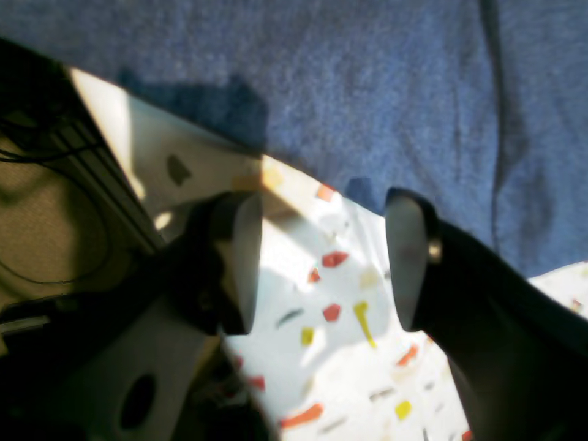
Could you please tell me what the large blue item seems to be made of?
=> Woven fabric, possibly denim
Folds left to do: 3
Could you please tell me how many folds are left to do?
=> 3 folds
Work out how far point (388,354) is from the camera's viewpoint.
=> 15.1 centimetres
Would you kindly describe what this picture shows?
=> Two dark gripper fingers are positioned at the edge of a blue piece of fabric lying on a white surface with scattered colourful flecks, with a dark, cluttered area at the left.
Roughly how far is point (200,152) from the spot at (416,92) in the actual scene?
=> 8.7 centimetres
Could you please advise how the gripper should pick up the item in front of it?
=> Pinch the edge of the cloth gently between both fingers and lift it slowly so it doesn't snag.
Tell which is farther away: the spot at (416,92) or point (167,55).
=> the spot at (416,92)
